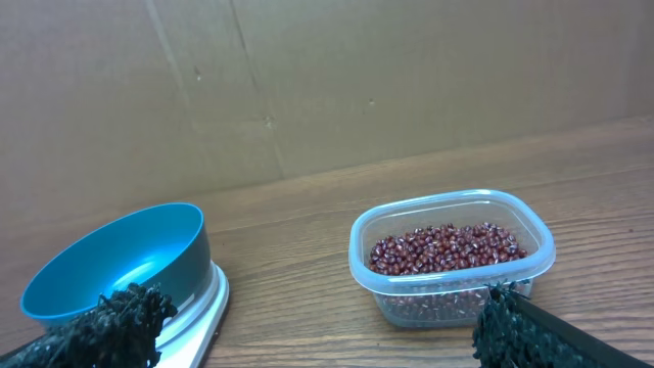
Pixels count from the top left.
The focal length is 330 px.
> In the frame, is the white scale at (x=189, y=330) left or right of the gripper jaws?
left
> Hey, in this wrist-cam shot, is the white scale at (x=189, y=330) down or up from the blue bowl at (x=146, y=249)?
down
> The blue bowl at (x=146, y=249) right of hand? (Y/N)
N
